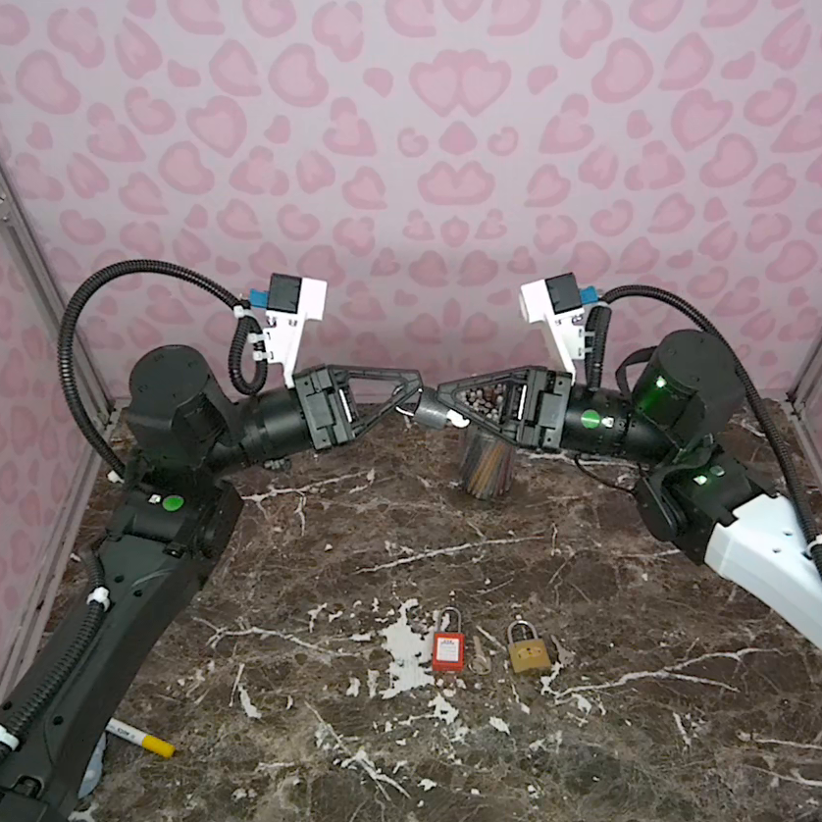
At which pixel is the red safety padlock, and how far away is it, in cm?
(450, 651), 92.5 cm
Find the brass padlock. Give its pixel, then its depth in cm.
(529, 653), 92.9 cm
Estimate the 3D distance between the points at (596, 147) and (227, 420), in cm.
67.3
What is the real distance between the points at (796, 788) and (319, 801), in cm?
54.3
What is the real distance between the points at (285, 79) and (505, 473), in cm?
59.0
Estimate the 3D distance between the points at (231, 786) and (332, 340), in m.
0.662
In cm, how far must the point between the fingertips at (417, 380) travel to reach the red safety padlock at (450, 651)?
43.5
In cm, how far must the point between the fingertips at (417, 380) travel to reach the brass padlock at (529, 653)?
46.1
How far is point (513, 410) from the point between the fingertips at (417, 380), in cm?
8.7
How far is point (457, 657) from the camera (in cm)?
92.0
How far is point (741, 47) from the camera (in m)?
0.859
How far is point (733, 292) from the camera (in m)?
1.115
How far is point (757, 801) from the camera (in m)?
0.825
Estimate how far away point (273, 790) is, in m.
0.837
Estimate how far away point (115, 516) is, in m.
0.542
